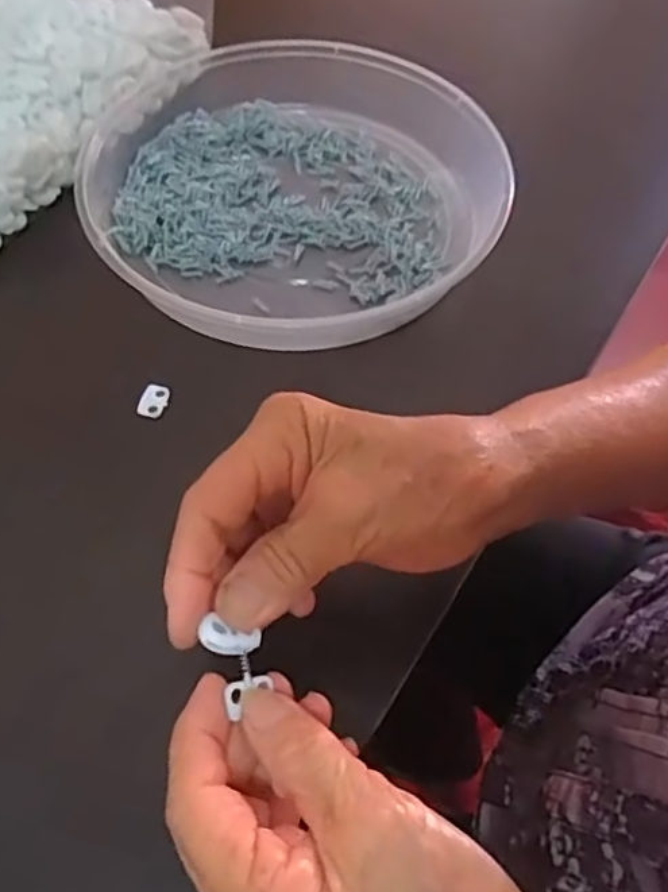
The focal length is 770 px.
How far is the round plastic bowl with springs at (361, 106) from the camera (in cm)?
44.7
